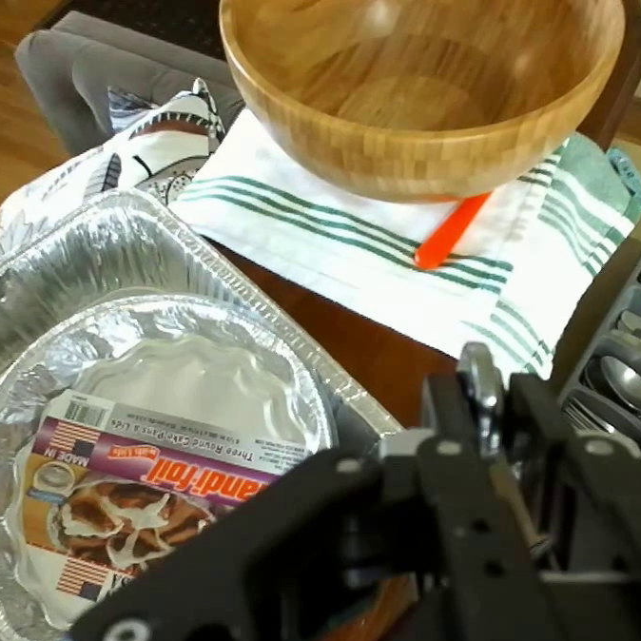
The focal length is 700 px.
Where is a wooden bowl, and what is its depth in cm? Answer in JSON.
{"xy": [417, 96], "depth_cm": 59.9}
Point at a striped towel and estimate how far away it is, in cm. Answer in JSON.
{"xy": [336, 239], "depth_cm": 53.6}
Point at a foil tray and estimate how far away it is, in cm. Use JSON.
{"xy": [121, 245], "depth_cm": 49.9}
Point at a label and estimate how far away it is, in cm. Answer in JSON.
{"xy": [133, 472], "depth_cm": 44.0}
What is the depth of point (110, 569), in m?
0.413
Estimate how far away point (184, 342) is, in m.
0.468
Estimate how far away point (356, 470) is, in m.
0.118
